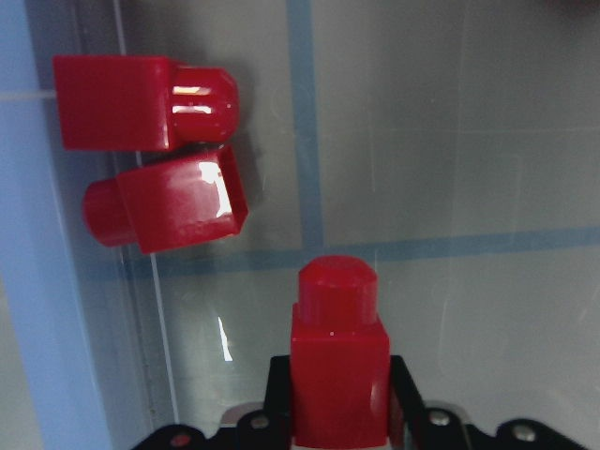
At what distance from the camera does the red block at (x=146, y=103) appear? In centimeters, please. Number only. 14.5
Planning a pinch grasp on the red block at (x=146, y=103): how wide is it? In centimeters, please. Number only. 3.0
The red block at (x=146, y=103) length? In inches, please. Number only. 2.3
